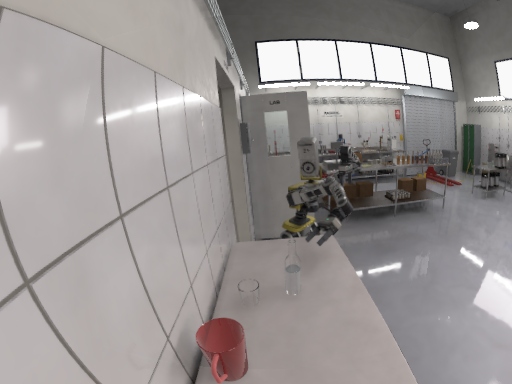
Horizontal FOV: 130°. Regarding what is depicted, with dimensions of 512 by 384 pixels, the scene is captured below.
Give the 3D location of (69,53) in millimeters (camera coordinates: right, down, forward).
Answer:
(-268, -199, 201)

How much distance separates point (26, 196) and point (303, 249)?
3.912ft

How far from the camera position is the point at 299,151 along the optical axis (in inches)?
57.52

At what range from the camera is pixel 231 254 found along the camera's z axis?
3.991 feet

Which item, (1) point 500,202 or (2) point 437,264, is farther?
(1) point 500,202

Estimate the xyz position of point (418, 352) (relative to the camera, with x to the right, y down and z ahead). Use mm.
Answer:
(1184, 1170, 1043)

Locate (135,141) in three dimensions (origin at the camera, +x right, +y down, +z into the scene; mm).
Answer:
(-248, -104, 412)

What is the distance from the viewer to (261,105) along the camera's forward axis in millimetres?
2824

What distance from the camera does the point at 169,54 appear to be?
1.923ft

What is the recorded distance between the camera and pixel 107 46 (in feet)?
0.964

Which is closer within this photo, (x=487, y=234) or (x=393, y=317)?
(x=393, y=317)

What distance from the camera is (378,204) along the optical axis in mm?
3430

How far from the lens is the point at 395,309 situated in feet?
5.058

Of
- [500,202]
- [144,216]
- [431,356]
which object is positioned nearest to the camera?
[144,216]

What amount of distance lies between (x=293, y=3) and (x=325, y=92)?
301.8cm

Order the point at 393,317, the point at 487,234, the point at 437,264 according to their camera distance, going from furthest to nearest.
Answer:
the point at 487,234 > the point at 437,264 > the point at 393,317

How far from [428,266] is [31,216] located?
9.785ft

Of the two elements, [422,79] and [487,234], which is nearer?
[487,234]

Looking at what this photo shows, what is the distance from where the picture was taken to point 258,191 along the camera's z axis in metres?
3.124

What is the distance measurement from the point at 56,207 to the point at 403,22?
353.39 inches

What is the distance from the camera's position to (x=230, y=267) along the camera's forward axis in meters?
1.087

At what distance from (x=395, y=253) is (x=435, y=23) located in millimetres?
8720

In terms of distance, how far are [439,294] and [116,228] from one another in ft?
8.234
